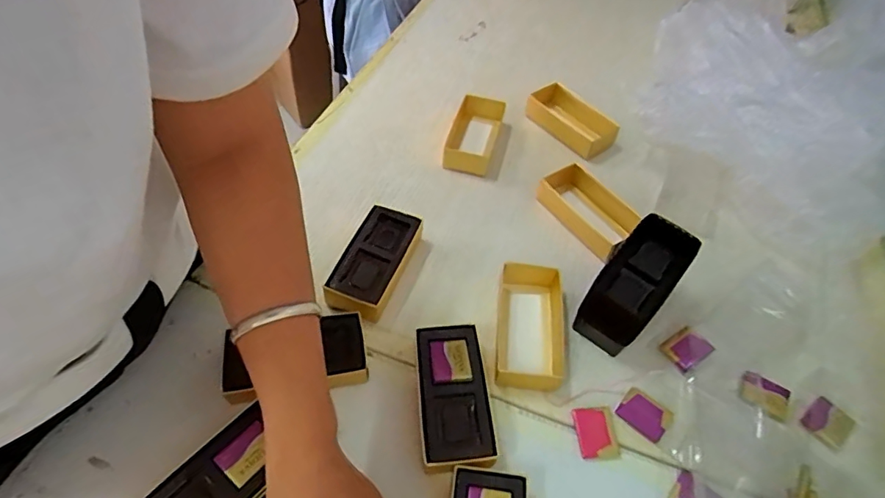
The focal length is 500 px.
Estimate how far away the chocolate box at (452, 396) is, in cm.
41.3
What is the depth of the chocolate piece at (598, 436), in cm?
41.6
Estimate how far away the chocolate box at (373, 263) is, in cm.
48.9
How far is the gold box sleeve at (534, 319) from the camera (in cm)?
46.9
